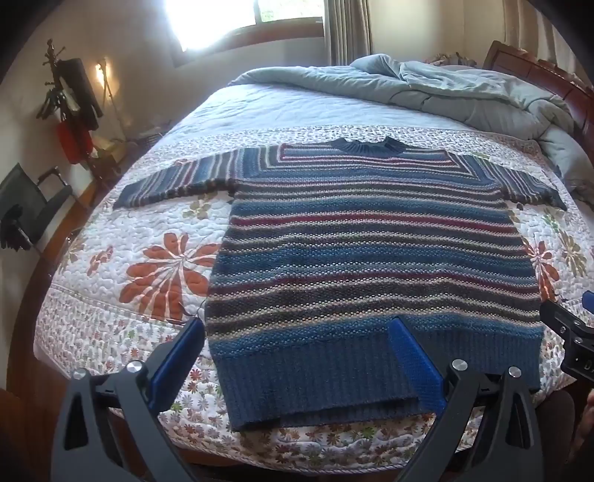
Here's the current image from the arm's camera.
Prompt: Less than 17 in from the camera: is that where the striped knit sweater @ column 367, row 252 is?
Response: Yes

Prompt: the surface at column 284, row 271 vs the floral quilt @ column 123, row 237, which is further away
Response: the floral quilt @ column 123, row 237

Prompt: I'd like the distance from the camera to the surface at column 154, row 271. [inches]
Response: That's 11.6 in.

